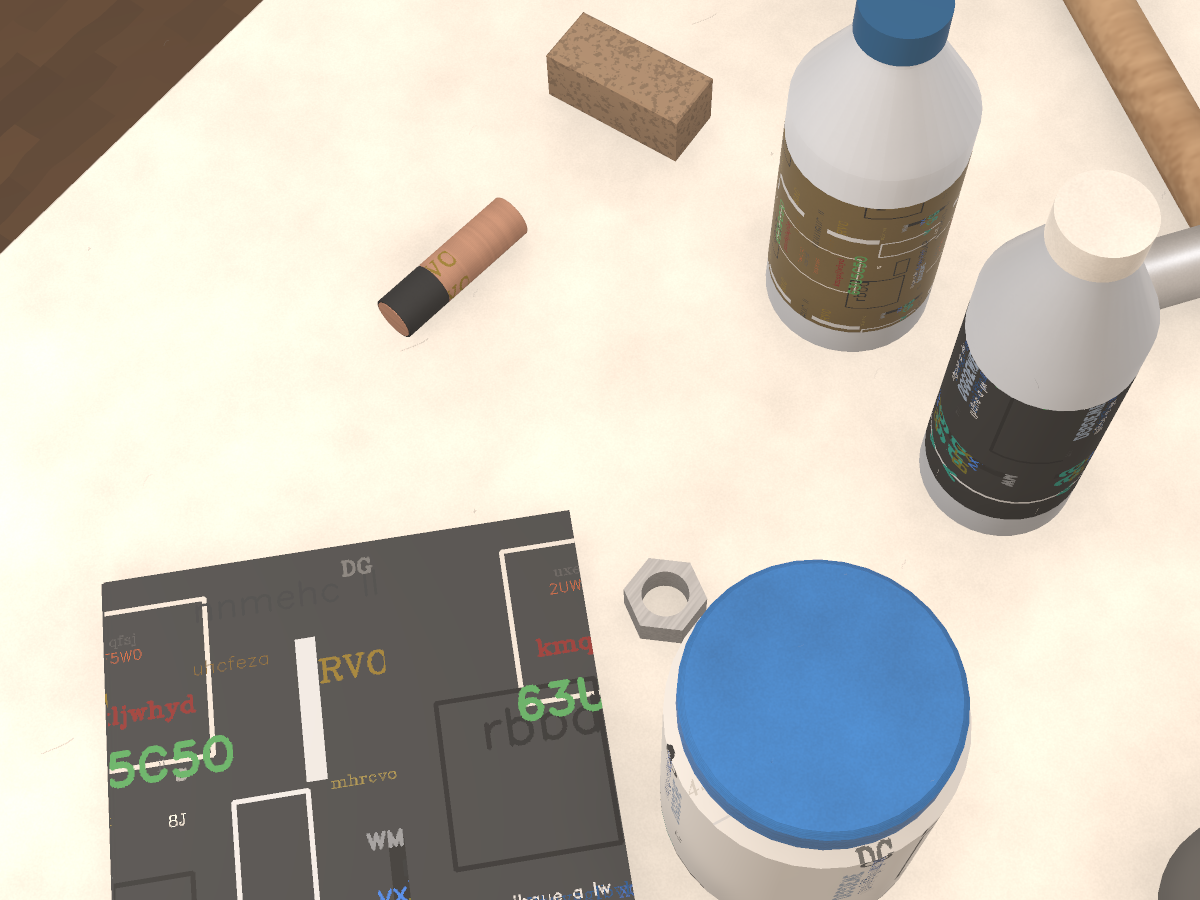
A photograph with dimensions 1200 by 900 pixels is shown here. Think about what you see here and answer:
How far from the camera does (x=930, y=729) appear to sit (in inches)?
18.40

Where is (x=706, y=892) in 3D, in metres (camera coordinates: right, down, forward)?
(0.035, 0.147, 0.560)

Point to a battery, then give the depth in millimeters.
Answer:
[452, 267], 649 millimeters

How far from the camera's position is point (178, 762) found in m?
0.569

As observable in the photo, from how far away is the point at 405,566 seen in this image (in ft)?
1.963

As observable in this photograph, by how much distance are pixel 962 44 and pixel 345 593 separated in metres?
0.350

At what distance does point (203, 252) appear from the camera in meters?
0.675

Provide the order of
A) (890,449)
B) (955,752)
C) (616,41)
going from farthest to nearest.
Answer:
(616,41) → (890,449) → (955,752)

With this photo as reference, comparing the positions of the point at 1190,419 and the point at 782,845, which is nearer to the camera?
the point at 782,845

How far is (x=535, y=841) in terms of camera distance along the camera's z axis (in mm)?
554

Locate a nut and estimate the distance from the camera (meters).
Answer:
[664,577], 0.601 meters

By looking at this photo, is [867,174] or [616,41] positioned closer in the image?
[867,174]

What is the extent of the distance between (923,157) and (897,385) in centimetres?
12.0

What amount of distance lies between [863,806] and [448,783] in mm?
162

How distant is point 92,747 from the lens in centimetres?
58.6

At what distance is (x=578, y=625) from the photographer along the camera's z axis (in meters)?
0.587

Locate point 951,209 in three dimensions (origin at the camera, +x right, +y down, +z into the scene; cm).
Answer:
(12.2, -8.4, 58.6)

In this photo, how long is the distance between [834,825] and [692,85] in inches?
13.01

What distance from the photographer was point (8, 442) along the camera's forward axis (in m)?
0.639
